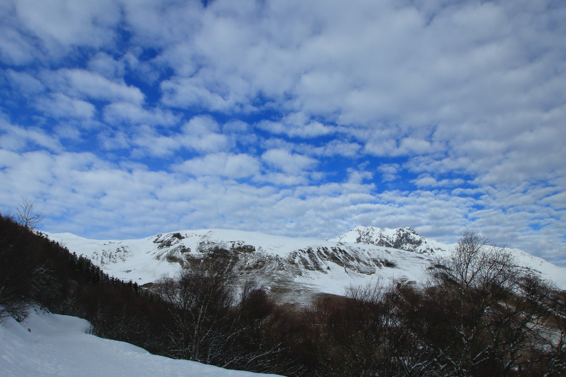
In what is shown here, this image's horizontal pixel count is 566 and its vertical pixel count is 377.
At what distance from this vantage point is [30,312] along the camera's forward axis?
27.3 metres

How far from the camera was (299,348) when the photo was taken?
33224mm

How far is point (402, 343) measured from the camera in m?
24.0

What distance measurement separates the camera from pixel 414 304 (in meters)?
26.6

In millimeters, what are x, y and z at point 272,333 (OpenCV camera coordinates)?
(-1320, 17903, 34225)

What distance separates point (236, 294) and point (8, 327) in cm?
2209

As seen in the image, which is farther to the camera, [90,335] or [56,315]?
[56,315]

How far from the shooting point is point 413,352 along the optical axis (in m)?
23.2

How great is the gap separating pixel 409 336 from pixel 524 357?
7.61 metres

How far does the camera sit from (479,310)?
1878 cm

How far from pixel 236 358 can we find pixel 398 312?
15345mm

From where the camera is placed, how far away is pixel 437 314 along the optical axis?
73.2 ft

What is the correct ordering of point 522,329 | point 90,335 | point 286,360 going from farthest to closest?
1. point 286,360
2. point 90,335
3. point 522,329

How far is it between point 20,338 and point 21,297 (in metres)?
10.0

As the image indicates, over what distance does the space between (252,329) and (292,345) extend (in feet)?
20.8

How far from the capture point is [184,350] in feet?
76.5

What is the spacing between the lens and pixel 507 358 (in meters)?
21.0

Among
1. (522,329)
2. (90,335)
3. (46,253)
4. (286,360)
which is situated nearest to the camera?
(522,329)

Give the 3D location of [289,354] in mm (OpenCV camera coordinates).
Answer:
(695, 19400, 32420)

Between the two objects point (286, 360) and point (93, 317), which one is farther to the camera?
point (93, 317)

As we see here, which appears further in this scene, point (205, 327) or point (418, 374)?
point (205, 327)

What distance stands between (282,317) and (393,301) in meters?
17.7

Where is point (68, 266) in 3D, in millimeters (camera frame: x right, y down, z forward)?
(-40309, 14661, 52351)
